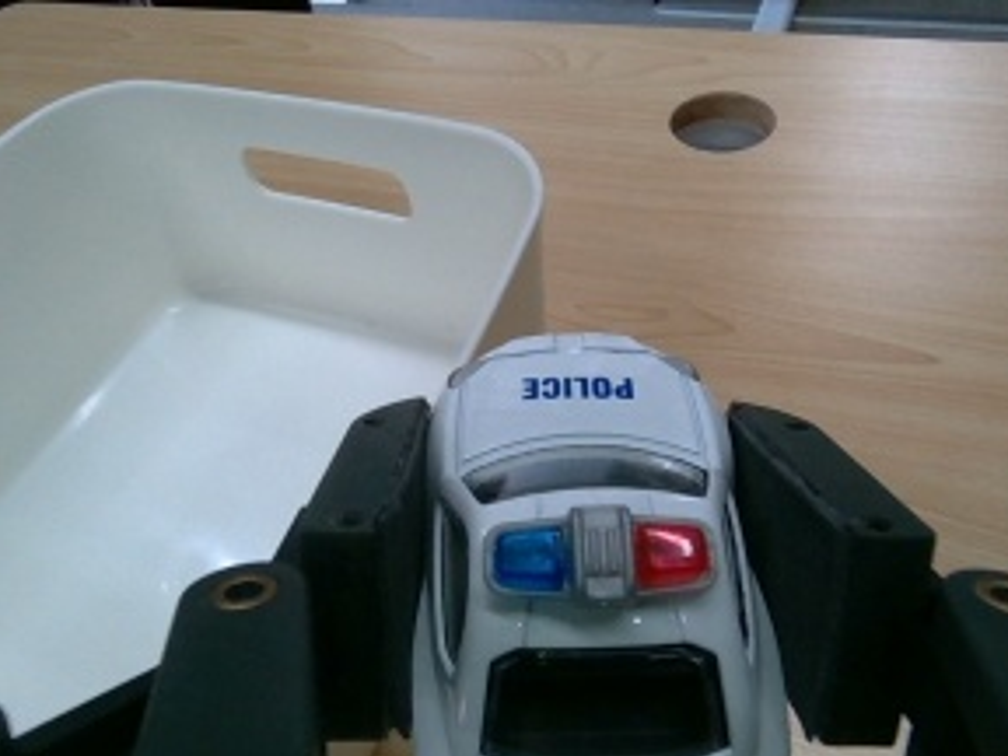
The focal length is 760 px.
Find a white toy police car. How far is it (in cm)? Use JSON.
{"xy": [600, 701], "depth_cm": 7.7}
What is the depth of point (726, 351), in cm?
28.3
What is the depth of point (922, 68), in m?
0.370
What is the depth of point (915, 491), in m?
0.239
